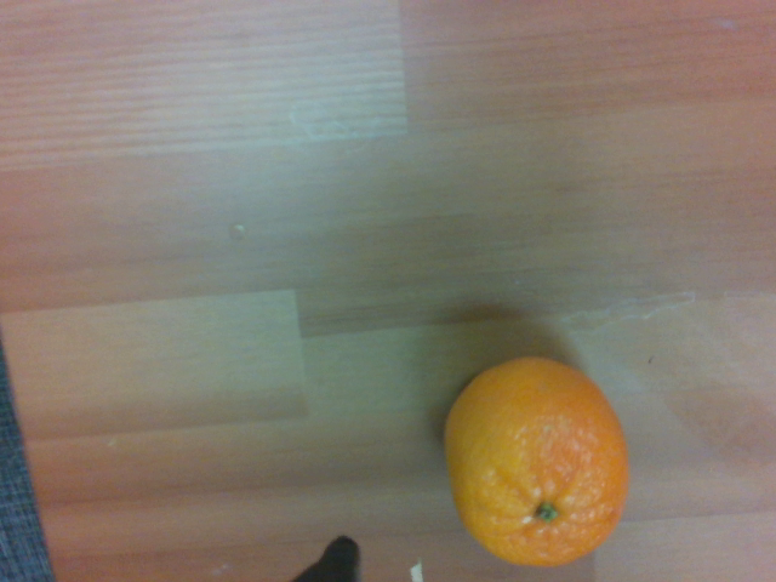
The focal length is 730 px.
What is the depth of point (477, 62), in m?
0.19
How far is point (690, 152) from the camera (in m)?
0.20
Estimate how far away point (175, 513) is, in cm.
22.4
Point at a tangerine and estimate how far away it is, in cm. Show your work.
Location: (536, 461)
Endpoints: (451, 479), (624, 445)
Size in pixels = sqrt((624 - 451)**2 + (479 - 445)**2) = 176 px
Physical size ~ 4.5 cm
Depth = focal length * physical size / size in pixels = 730 * 4.5 / 176 = 18.7 cm
